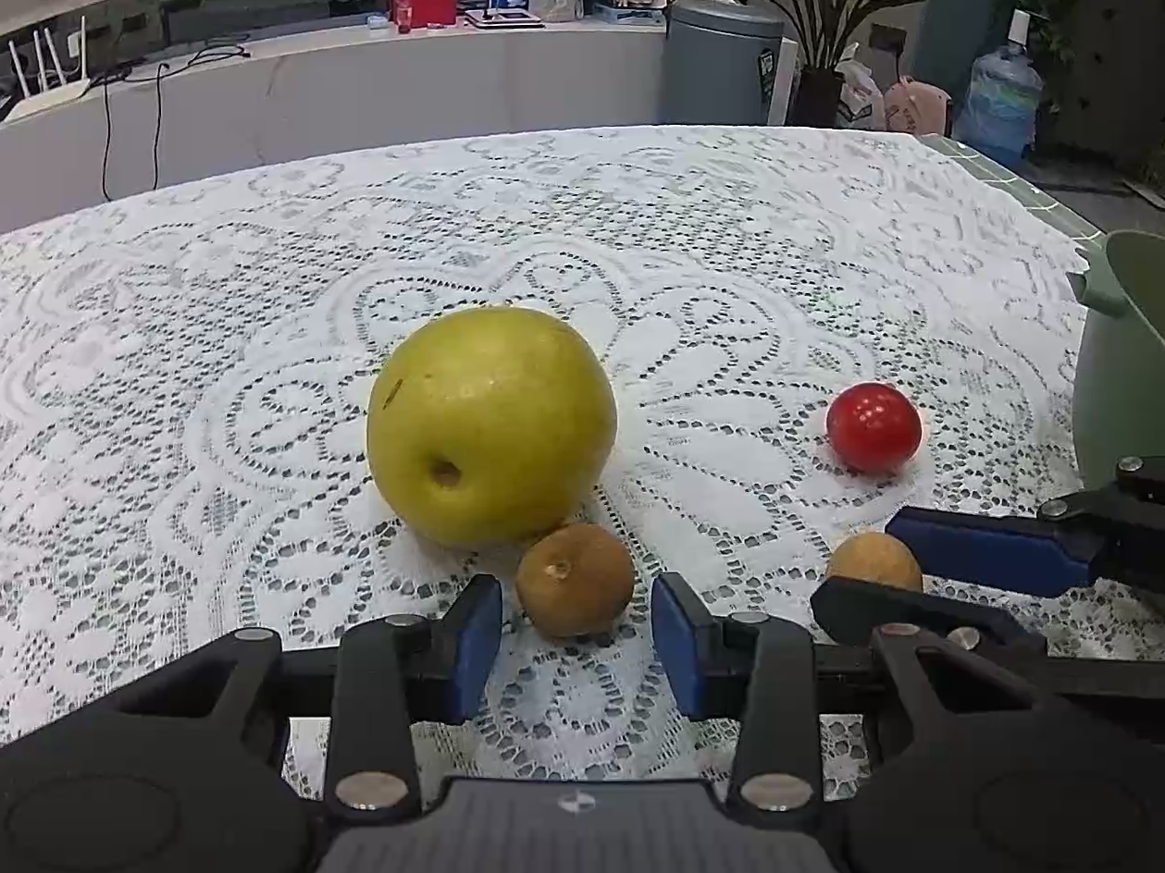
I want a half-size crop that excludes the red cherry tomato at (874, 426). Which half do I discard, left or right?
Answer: right
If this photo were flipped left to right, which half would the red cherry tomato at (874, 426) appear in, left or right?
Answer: left
